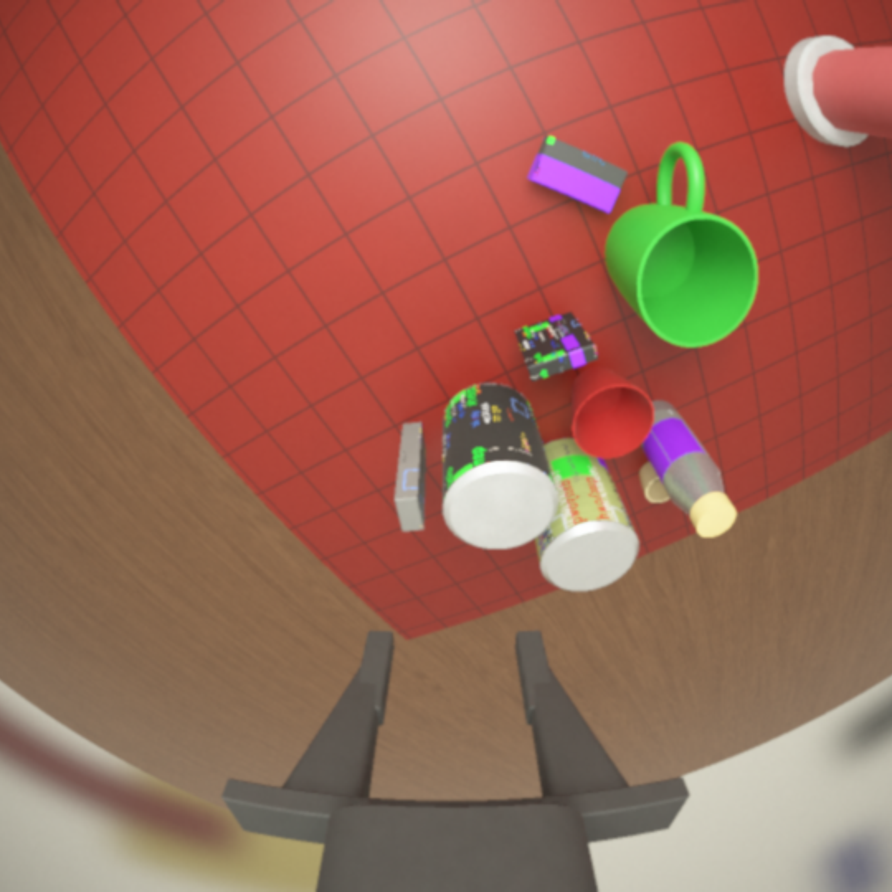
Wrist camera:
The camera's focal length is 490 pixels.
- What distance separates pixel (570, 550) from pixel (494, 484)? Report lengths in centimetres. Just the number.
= 8
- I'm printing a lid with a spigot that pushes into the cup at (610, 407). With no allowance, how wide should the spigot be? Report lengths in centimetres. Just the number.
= 6
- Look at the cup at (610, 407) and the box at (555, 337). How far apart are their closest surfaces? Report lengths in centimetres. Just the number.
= 3
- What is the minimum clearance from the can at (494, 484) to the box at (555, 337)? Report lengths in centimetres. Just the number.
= 3
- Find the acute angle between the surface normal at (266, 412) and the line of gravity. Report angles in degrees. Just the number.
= 0
